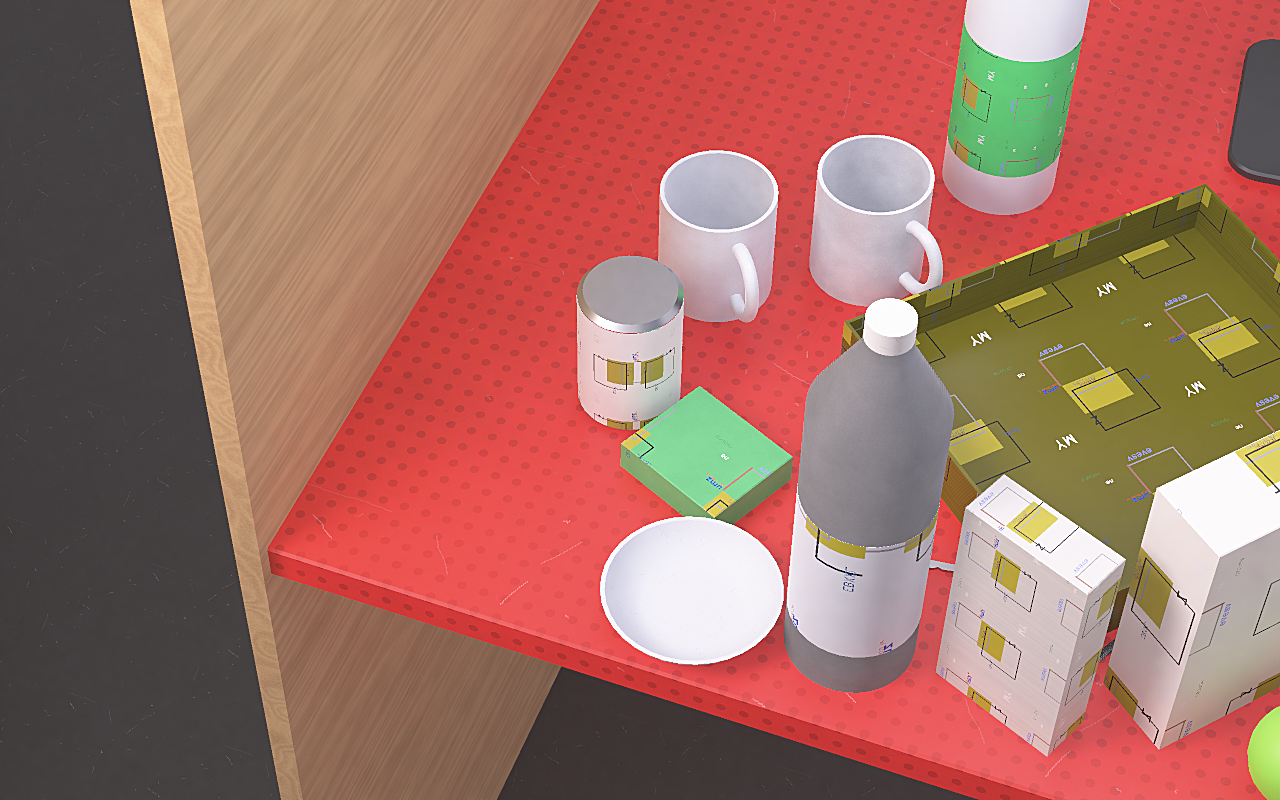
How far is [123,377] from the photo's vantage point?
2840 millimetres

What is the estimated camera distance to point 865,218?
1730 mm

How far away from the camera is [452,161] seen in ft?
5.854

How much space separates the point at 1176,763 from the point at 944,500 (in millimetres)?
250

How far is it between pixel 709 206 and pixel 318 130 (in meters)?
0.386

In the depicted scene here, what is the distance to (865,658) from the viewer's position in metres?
1.539

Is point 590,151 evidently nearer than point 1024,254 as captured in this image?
No

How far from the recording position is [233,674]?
2.563 meters

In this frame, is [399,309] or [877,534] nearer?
[877,534]

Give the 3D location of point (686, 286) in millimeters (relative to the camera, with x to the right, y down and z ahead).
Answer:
(34, -83, 1765)

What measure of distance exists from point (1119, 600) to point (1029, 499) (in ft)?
0.538

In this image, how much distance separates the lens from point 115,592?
2.632m

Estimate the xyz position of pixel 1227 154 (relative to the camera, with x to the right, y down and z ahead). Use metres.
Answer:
(0.467, -0.195, 1.908)

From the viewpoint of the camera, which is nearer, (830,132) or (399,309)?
(399,309)

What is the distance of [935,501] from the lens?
1451mm

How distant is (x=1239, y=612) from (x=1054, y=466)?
0.260m

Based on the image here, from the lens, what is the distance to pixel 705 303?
5.810 feet

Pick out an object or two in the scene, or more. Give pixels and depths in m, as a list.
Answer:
- bottle (867, 506): 1.423 m
- mug (714, 257): 1.734 m
